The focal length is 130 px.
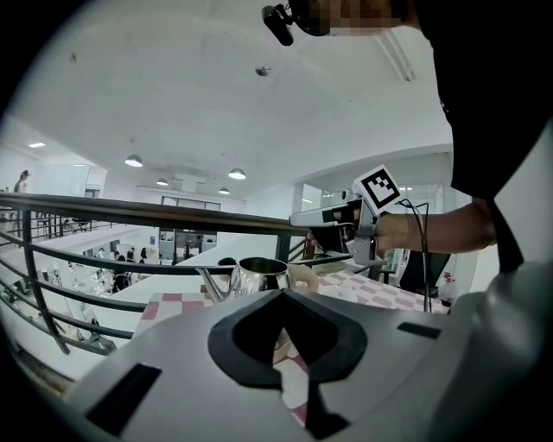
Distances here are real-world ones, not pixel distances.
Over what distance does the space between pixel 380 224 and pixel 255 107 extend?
141.26 inches

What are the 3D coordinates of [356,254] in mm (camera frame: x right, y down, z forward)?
(131, 53, 195)

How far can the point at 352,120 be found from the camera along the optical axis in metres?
1.820

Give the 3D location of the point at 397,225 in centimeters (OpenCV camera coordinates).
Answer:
(20.6, 0.6, 17.7)

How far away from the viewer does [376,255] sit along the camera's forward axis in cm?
19.0

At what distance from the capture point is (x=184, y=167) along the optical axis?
5.212 m

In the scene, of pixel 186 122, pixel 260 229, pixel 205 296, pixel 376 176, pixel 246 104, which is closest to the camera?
pixel 376 176

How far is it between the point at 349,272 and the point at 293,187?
3.303 m

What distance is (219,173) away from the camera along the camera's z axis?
18.779ft

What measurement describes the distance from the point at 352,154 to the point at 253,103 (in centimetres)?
244.5

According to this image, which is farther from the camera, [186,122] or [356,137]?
[186,122]

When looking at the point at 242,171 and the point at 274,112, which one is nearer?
the point at 274,112

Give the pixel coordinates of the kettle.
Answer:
[258, 274]

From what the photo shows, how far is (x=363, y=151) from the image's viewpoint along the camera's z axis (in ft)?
5.691

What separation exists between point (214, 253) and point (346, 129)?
124.23 inches

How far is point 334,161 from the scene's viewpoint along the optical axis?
2.220 m

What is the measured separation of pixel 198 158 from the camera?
180.28 inches

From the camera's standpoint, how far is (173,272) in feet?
1.318
